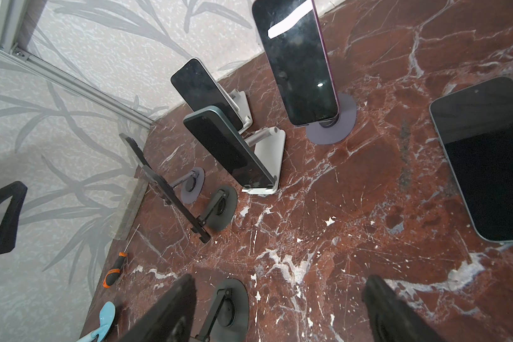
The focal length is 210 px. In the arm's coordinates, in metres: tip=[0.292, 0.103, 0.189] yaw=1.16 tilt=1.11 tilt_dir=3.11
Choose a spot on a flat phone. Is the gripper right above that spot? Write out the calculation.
Flat phone: at (509, 159)
Where the gripper would land: (377, 287)
Offset right in the picture ≈ 0.138 m
Offset up in the picture ≈ 0.096 m
Picture right, in the arm's axes = (cos(yaw), sin(yaw)) = (cos(1.16), sin(1.16)) = (0.399, 0.917)
Picture up, in the arm's axes = (-sin(yaw), cos(yaw)) = (-0.917, 0.399)
Move = offset right × picture right + offset up × picture up = 0.138 × (0.399, 0.917) + 0.096 × (-0.917, 0.399) = (-0.033, 0.165) m
Target = tip + move = (0.292, 0.103) + (-0.033, 0.165) = (0.259, 0.268) m
Distance to move = √((-0.033)² + 0.165²) = 0.168 m
Lined up (within 0.02 m)? 0.168 ≥ 0.02, so no
